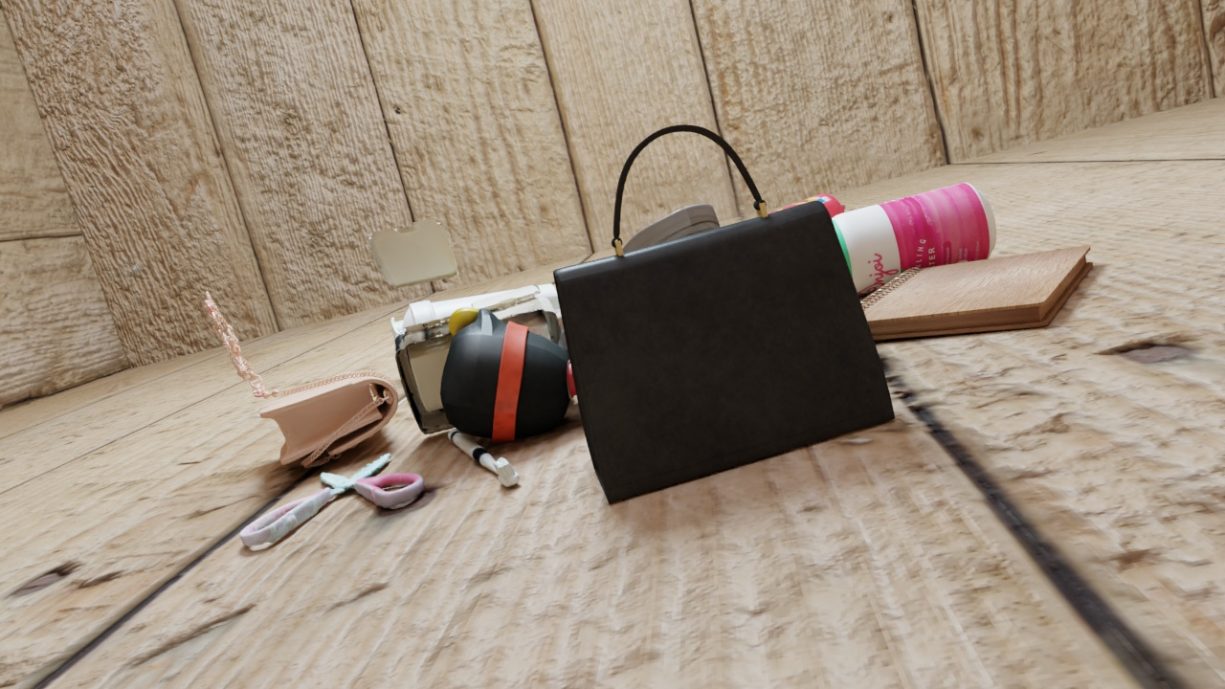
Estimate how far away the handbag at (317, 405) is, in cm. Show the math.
Edge pixels: (203, 304), (399, 397)
Physical size across the line of sight: about 19.8 cm
Apparent size = sqrt((399 - 203)^2 + (397 - 304)^2) = 217 px
Focal length: about 880 px
Distance = focal length * physical size / apparent size = 880 * 19.8 / 217 = 80.3 cm
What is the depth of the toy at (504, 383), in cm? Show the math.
Edge pixels: (490, 311), (491, 439)
Physical size across the line of sight: about 10.2 cm
Apparent size = sqrt((491 - 490)^2 + (439 - 311)^2) = 128 px
Distance = focal length * physical size / apparent size = 880 * 10.2 / 128 = 70.1 cm
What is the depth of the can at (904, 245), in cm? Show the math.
Edge pixels: (843, 255), (991, 211)
Physical size across the line of sight: about 16.2 cm
Apparent size = sqrt((991 - 843)^2 + (255 - 211)^2) = 154 px
Distance = focal length * physical size / apparent size = 880 * 16.2 / 154 = 92.6 cm
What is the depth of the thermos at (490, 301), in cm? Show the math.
Edge pixels: (392, 319), (557, 299)
Physical size across the line of sight: about 22.2 cm
Apparent size = sqrt((557 - 392)^2 + (319 - 299)^2) = 166 px
Distance = focal length * physical size / apparent size = 880 * 22.2 / 166 = 117.7 cm
